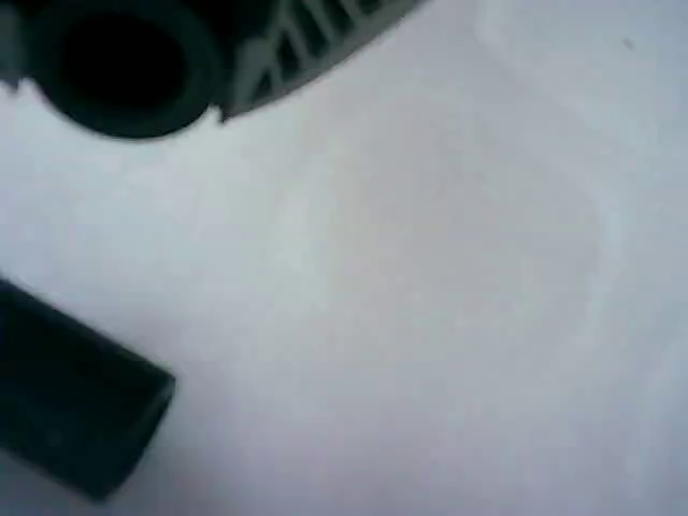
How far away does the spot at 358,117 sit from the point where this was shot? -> I'd estimate 16.8 centimetres.
